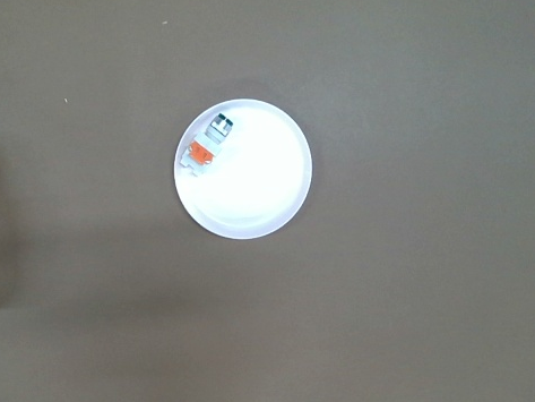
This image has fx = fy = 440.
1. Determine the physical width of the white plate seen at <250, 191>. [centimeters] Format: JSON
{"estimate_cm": 18.5}
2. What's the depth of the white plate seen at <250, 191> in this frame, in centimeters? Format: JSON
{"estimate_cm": 60.8}
